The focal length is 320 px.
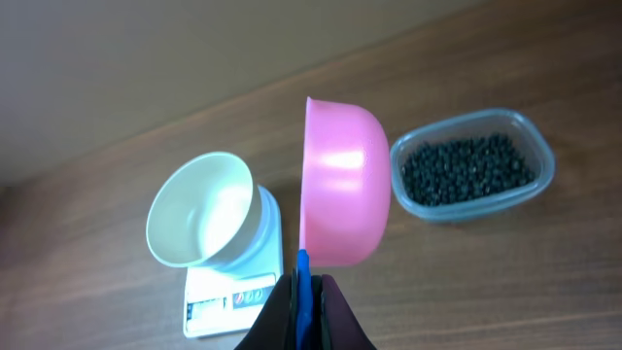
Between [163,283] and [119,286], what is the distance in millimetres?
98

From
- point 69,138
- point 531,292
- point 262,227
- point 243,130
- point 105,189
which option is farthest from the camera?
point 69,138

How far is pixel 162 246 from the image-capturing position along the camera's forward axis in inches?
16.69

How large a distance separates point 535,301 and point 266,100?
1.763ft

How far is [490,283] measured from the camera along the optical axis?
0.342 meters

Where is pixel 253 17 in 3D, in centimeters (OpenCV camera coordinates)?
(-9.6, -27.5, 55.2)

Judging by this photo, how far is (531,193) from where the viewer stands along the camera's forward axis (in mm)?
309

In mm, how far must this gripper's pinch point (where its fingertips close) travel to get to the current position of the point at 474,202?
282

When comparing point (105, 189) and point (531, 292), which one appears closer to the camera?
point (531, 292)

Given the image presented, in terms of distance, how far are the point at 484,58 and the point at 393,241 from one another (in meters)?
0.336

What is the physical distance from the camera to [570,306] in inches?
12.12

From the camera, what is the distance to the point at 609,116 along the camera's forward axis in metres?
0.385

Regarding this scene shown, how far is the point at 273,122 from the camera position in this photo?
1.993 ft

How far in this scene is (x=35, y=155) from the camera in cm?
79.5

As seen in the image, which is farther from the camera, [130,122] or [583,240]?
[130,122]

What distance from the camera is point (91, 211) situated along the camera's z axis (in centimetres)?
67.6

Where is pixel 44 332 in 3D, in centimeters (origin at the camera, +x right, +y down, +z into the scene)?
(-45.9, 27.5, 54.4)

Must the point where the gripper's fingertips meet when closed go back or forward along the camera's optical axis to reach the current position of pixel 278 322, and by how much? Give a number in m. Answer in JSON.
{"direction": "back", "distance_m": 0.030}

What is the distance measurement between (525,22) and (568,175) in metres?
0.287

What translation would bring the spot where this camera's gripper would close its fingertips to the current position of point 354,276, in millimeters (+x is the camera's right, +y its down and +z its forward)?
(59, 95, 305)

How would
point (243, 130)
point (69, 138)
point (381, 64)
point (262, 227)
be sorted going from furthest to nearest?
point (69, 138) → point (243, 130) → point (381, 64) → point (262, 227)

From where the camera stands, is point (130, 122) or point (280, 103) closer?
point (280, 103)

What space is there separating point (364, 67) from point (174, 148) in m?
0.432

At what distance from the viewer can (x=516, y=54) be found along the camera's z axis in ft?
1.577

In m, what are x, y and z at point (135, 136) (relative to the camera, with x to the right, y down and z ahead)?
(-0.420, -0.092, 0.765)

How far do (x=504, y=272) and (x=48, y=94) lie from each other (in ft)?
2.822

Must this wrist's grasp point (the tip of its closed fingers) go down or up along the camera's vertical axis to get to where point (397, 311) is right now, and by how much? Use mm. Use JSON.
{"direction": "down", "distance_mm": 123}
